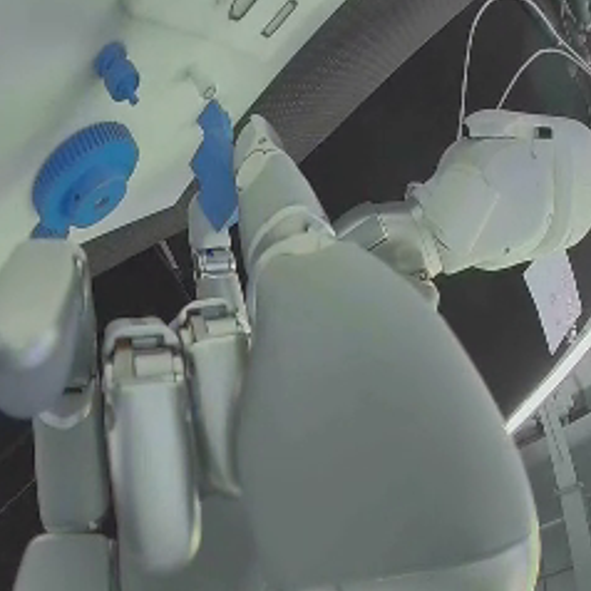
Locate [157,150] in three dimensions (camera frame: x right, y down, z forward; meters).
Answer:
(-0.095, -0.080, 0.211)

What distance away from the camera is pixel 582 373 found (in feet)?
7.395

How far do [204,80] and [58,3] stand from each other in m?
0.094

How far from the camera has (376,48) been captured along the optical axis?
0.364 m

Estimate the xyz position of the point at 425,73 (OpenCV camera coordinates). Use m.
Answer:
(0.287, -0.388, 0.637)

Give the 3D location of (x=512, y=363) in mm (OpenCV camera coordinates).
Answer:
(765, 197, 1029)

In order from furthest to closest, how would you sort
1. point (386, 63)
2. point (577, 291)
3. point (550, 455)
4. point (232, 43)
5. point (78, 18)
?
1. point (550, 455)
2. point (577, 291)
3. point (386, 63)
4. point (232, 43)
5. point (78, 18)

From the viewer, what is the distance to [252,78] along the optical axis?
8.92 inches

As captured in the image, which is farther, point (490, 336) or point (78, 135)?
point (490, 336)

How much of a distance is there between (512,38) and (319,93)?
1.688 ft

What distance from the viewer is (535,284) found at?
3.223 feet

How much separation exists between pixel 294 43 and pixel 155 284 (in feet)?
2.363

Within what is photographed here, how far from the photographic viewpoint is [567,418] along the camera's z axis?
7.629ft

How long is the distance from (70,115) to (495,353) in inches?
48.04

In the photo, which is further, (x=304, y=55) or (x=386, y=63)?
(x=386, y=63)

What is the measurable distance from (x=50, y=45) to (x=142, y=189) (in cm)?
16.5

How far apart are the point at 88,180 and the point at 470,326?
1.113m

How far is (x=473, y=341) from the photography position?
1.021m

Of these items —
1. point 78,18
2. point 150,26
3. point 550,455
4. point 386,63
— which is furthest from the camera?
point 550,455

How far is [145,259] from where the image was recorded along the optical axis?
816 mm

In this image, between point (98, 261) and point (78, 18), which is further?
point (98, 261)

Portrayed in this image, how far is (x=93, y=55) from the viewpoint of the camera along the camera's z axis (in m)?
0.103

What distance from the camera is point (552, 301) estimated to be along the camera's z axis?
99.1 cm
